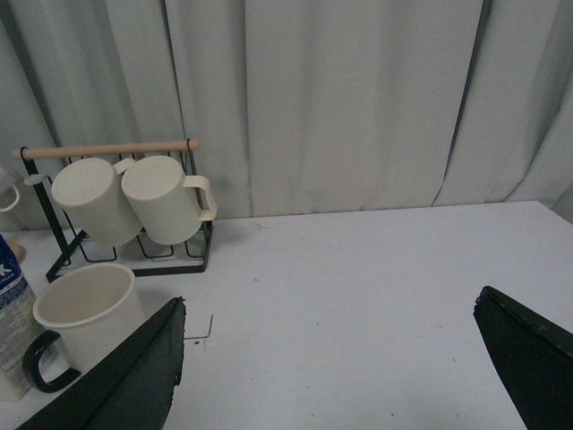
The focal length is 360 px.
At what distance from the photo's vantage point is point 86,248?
0.567 m

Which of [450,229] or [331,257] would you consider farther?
[450,229]

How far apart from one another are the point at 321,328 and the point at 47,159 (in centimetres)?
44.8

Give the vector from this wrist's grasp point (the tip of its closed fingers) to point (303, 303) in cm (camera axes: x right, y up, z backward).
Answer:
(1.3, -8.7, -36.6)

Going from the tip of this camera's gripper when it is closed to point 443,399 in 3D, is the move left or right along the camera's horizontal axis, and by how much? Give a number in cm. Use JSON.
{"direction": "right", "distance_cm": 14.7}

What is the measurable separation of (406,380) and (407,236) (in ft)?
0.910

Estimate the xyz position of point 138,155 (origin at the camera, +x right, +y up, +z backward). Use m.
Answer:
(-0.212, 0.091, -0.507)

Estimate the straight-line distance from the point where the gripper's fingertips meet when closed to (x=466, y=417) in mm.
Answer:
326

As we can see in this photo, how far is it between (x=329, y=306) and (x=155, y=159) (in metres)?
0.290

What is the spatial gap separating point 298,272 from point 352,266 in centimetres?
8.1

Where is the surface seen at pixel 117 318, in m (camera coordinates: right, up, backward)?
(-0.166, -0.097, -0.348)

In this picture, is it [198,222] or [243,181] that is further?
[243,181]

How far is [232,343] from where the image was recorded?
1.350ft

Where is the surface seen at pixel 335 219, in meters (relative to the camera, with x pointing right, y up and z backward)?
(0.087, -0.001, -0.647)

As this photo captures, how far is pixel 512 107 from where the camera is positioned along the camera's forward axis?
0.556 meters

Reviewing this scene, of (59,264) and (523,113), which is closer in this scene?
(59,264)

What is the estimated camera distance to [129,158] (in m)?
0.458

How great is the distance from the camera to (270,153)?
1.876ft

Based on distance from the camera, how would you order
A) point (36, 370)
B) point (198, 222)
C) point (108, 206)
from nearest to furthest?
1. point (36, 370)
2. point (108, 206)
3. point (198, 222)

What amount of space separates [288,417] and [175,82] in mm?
441

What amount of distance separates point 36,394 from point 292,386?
26.1 centimetres

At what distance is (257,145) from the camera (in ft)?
1.838

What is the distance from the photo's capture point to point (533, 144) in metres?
0.611

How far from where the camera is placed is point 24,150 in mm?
475

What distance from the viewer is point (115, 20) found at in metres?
0.444

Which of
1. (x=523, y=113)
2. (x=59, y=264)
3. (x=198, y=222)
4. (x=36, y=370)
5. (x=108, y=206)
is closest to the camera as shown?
(x=36, y=370)

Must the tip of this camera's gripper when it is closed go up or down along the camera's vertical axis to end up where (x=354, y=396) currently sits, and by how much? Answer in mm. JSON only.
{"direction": "down", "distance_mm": 153}
